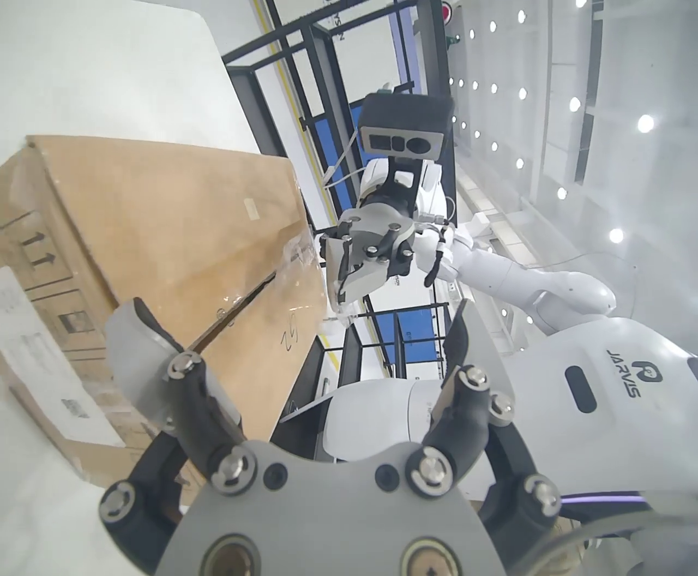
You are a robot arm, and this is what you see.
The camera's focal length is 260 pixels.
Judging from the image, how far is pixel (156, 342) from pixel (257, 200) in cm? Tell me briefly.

From pixel (156, 342) to pixel (257, 200) it is 21.2 cm.

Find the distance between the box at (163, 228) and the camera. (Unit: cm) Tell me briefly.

From the lens, the box at (163, 228) is about 15.2 cm away.

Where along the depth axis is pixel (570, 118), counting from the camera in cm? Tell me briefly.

The estimated depth of pixel (570, 118) from the camera is 342.6 cm.

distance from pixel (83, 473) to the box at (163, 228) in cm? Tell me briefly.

The 3D distance between pixel (83, 473) and the box at (163, 228) comes to 23.5 cm.

